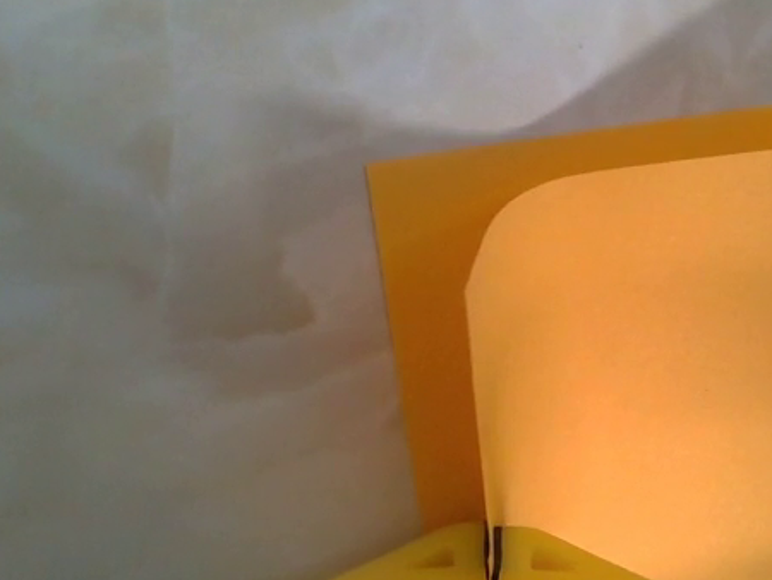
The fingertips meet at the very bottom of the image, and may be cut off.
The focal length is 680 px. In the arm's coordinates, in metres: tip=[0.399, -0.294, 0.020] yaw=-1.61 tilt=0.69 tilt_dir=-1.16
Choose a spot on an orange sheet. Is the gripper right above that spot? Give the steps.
Orange sheet: pixel (680, 302)
Spot straight below the gripper: (481, 553)
Offset right in the picture: about 0.036 m
Offset up in the picture: about 0.033 m
Picture right, in the arm's axes = (cos(yaw), sin(yaw)) = (cos(-1.61), sin(-1.61)) = (-0.039, -0.999)
Picture up, in the arm's axes = (-sin(yaw), cos(yaw)) = (0.999, -0.039)
Move = offset right * picture right + offset up * picture up = 0.036 * (-0.039, -0.999) + 0.033 * (0.999, -0.039) = (0.032, -0.037) m
Target = tip + move = (0.399, -0.294) + (0.032, -0.037) = (0.431, -0.331) m
Distance to move = sqrt(0.032^2 + (-0.037)^2) = 0.049 m
Lined up (within 0.02 m)? 0.049 >= 0.02, so no
